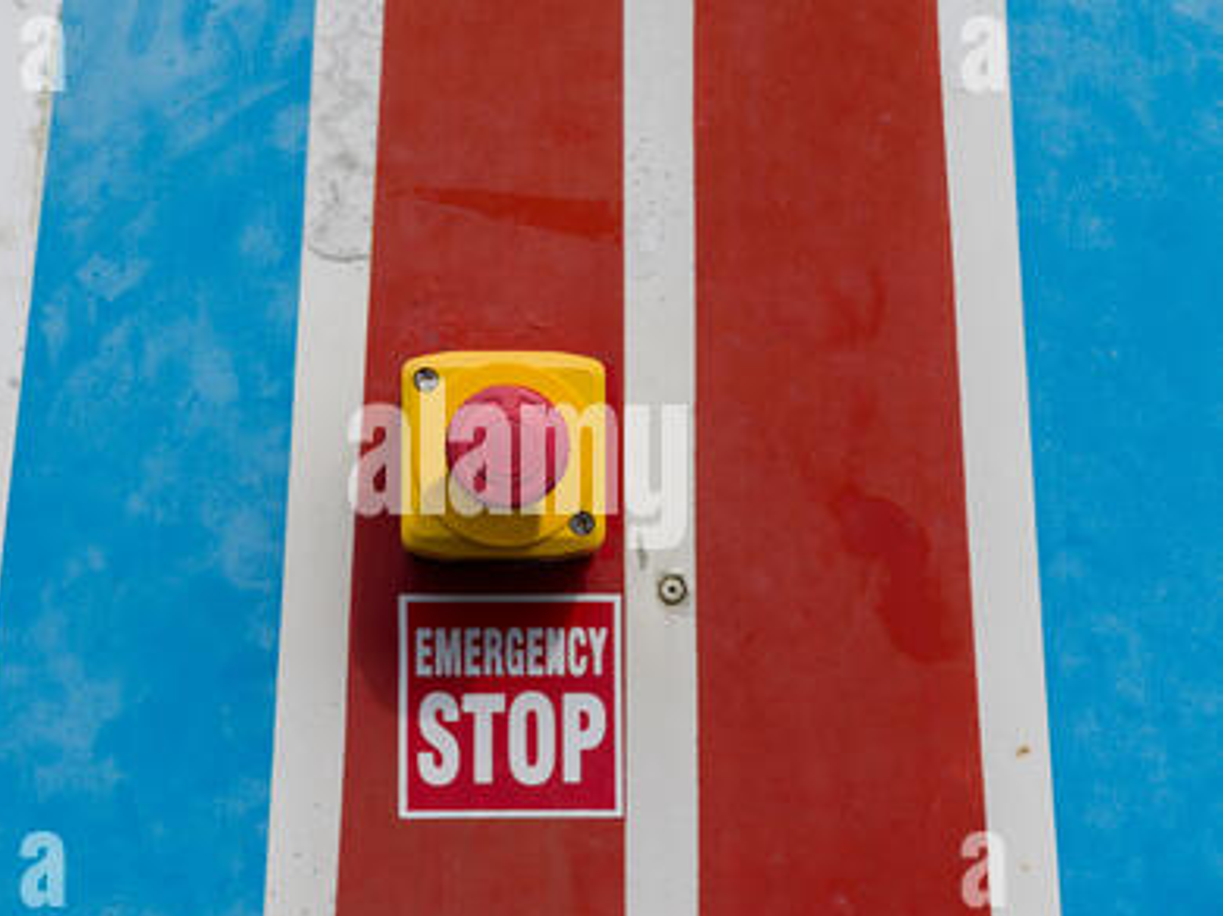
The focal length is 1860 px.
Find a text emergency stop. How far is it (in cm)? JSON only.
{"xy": [509, 707], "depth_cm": 66.3}
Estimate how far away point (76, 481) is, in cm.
67.6
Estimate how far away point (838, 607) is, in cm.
67.2
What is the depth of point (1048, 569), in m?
0.676
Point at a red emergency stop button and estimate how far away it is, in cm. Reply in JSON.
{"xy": [509, 447], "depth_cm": 60.5}
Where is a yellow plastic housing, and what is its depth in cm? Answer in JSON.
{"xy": [453, 506], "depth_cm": 61.7}
